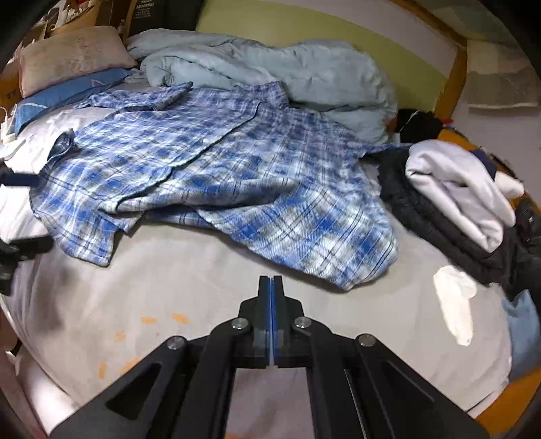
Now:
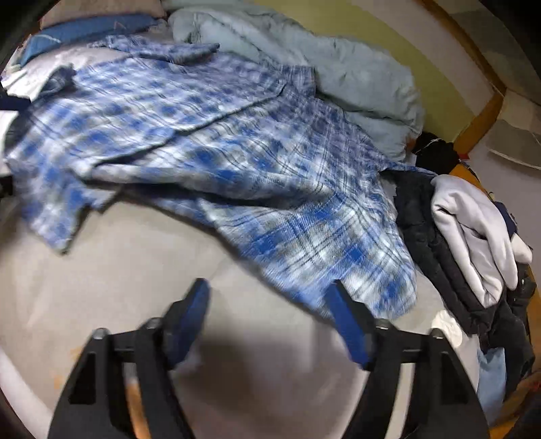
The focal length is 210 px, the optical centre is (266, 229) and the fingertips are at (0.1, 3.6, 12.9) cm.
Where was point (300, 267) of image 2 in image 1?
[280, 242]
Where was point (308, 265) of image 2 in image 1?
[286, 240]
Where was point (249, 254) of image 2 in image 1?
[237, 239]
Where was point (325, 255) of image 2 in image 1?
[300, 230]
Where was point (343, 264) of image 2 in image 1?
[316, 233]
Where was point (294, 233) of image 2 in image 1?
[270, 218]
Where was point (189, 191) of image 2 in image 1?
[190, 207]
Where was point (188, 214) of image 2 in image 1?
[192, 222]
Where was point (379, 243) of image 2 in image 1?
[347, 212]
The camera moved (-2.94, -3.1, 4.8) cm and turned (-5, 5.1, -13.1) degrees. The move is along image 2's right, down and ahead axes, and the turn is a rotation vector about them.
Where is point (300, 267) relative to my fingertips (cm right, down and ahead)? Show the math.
In image 1: (280, 242)
Lens distortion: small
Without the rotation = (280, 242) rotated by (5, -5.1, 13.1) degrees = (260, 224)
Shift in y = 224 - 267 = -43 px
Pixels from centre = 224 - 229 = -5 px
Depth = (focal length × move down - pixels from centre × move ahead) / shift = (210 × (-3.1) - (-5) × 4.8) / (-43) = (-651 - (-24)) / (-43) = -627 / (-43) = 14.6 cm
Right of the camera = (x - centre x) × depth / focal length = (300 - 266) × 14.6 / 210 = 2.4 cm
Down from the camera = (y - centre y) × depth / focal length = (267 - 229) × 14.6 / 210 = 2.6 cm
From the fingertips = (right, down, depth) - fingertips = (2.4, 2.6, 14.6) - (0.1, 3.6, 12.9) = (2.3, -1.0, 1.7) cm
Would closing now pinch that exact spot? no
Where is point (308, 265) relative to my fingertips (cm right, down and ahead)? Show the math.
In image 1: (286, 240)
Lens distortion: small
Without the rotation = (286, 240) rotated by (5, -5.1, 13.1) degrees = (266, 224)
Shift in x = 266 - 308 = -42 px
Pixels from centre = 266 - 266 = 0 px
Depth = (focal length × move right - pixels from centre × move ahead) / shift = (210 × (-2.94) - 0 × 4.8) / (-42) = (-617.4 - 0) / (-42) = -617.4 / (-42) = 14.7 cm
Right of the camera = (x - centre x) × depth / focal length = (308 - 266) × 14.7 / 210 = 2.9 cm
Down from the camera = (y - centre y) × depth / focal length = (265 - 229) × 14.7 / 210 = 2.5 cm
From the fingertips = (right, down, depth) - fingertips = (2.9, 2.5, 14.7) - (0.1, 3.6, 12.9) = (2.8, -1.1, 1.8) cm
Would closing now pinch that exact spot? no
